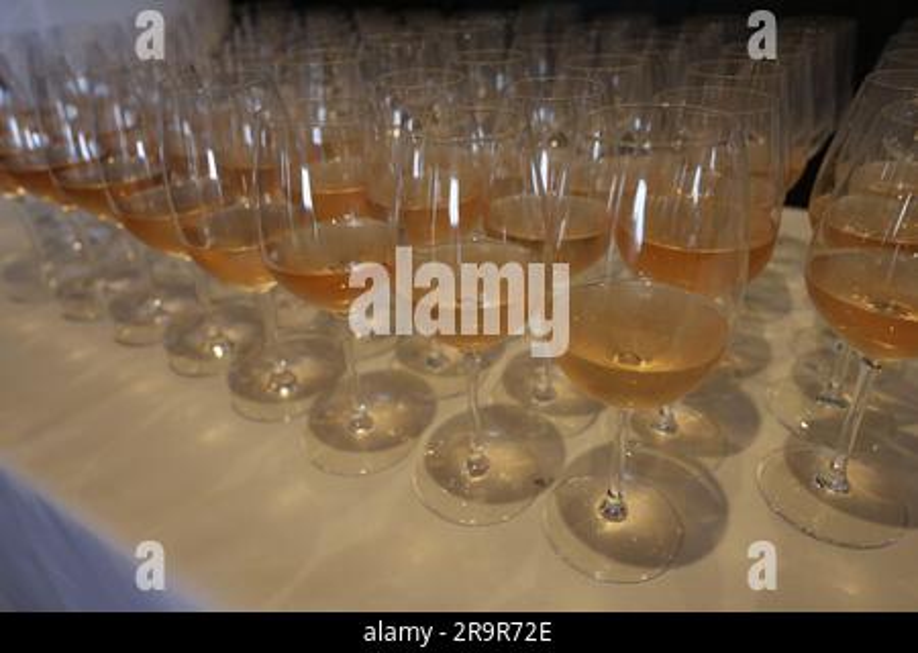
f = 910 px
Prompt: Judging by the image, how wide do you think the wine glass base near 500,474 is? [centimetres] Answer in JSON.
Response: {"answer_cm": 7.3}

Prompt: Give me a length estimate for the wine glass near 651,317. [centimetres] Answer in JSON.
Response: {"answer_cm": 20.7}

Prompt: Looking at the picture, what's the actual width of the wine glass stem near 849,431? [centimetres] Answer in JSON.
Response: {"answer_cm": 0.7}

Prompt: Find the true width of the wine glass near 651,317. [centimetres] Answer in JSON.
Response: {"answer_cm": 7.0}

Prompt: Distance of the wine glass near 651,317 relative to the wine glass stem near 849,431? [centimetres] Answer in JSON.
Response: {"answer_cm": 10.7}

